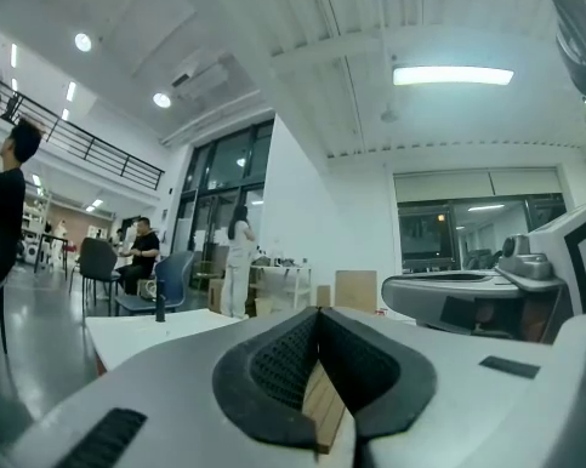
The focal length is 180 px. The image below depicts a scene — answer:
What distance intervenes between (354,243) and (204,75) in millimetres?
5434

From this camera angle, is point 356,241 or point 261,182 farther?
point 261,182

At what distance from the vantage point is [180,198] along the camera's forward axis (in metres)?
5.468

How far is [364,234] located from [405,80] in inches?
81.98

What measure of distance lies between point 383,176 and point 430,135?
3.248 feet

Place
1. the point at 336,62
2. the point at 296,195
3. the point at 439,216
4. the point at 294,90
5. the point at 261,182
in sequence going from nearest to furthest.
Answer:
the point at 336,62, the point at 294,90, the point at 439,216, the point at 296,195, the point at 261,182

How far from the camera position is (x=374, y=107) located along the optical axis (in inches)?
70.27

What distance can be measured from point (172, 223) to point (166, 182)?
1.624 meters

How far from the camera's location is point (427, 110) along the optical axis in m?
1.643

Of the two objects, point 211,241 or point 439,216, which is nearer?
point 439,216

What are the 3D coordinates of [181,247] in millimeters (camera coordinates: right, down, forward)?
(-3262, 455, 5051)

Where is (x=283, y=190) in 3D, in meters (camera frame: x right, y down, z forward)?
(-0.195, -0.823, 3.445)

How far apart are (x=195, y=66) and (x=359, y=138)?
14.504 ft

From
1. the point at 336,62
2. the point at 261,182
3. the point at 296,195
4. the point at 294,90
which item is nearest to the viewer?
the point at 336,62

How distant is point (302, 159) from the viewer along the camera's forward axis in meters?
3.379

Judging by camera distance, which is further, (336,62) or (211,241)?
(211,241)

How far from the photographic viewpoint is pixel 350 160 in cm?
286.6

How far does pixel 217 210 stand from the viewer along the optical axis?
4728 mm

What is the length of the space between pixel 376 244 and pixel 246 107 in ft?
15.827

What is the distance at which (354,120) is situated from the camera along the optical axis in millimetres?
2052

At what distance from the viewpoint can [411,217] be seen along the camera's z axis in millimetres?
2538

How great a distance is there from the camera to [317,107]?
189.8 cm

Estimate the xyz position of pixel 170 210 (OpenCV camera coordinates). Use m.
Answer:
(-3.799, -0.649, 5.183)
